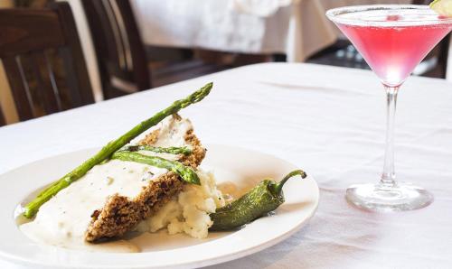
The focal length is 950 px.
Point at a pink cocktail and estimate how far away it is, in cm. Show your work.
Pixel: (394, 47)
Edges: (356, 48), (448, 32)
Span in the image = sqrt((448 - 356)^2 + (48 - 32)^2) = 93 px
Actual span ≈ 8.0 cm
Depth = focal length * actual span / span in the image = 950 * 8.0 / 93 = 81.7 cm
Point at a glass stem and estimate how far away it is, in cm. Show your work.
Pixel: (390, 138)
Edges: (388, 187), (391, 87)
Span in the image = sqrt((391 - 388)^2 + (187 - 87)^2) = 100 px
Actual span ≈ 8.6 cm
Depth = focal length * actual span / span in the image = 950 * 8.6 / 100 = 81.7 cm
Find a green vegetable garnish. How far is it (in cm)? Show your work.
Pixel: (112, 149)
Edges: (23, 212), (211, 84)
Span in the image = sqrt((211 - 23)^2 + (212 - 84)^2) = 227 px
Actual span ≈ 19.1 cm
Depth = focal length * actual span / span in the image = 950 * 19.1 / 227 = 79.9 cm
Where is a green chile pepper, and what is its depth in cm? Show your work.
Pixel: (251, 204)
Edges: (209, 229), (305, 173)
Span in the image = sqrt((305 - 209)^2 + (229 - 173)^2) = 111 px
Actual span ≈ 8.6 cm
Depth = focal length * actual span / span in the image = 950 * 8.6 / 111 = 73.6 cm
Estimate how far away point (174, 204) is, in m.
0.743
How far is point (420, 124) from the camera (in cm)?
101.5
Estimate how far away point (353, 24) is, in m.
0.796
